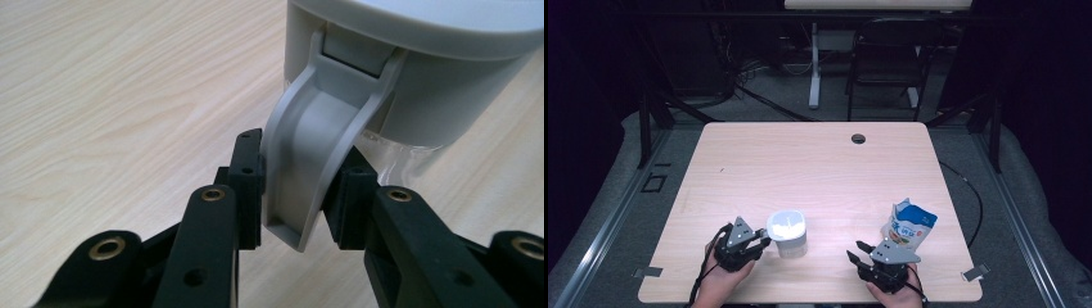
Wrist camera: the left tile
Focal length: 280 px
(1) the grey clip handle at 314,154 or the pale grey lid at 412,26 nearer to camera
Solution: pale grey lid
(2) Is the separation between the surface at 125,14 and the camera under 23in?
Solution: yes
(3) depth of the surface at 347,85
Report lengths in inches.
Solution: 3.2
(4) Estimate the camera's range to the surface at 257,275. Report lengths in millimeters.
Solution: 139
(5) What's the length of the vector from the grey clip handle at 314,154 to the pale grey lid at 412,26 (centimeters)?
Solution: 4.1
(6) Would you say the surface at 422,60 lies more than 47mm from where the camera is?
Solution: yes
